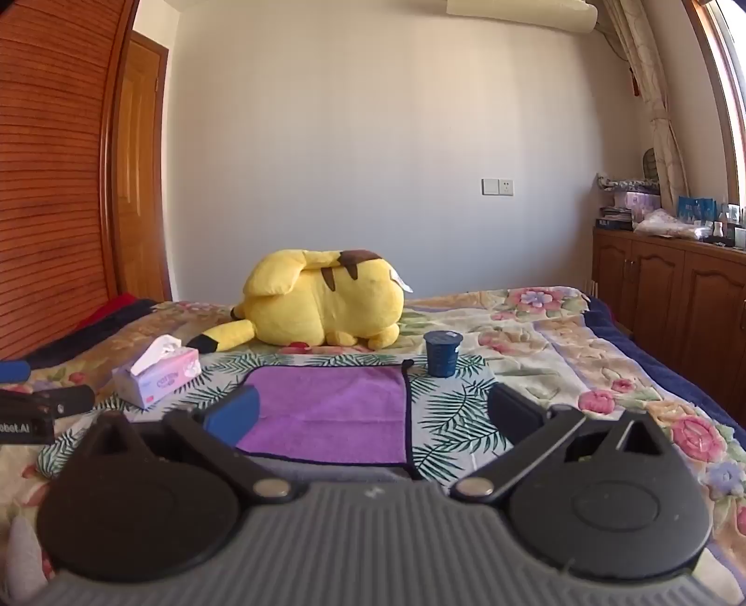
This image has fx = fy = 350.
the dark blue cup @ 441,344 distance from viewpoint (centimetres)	52.6
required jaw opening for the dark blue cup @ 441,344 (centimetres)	4.9
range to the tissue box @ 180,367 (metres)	0.502
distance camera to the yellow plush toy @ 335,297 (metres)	0.734
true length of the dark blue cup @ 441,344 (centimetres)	7.7
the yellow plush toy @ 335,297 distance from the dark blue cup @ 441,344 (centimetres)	29.1
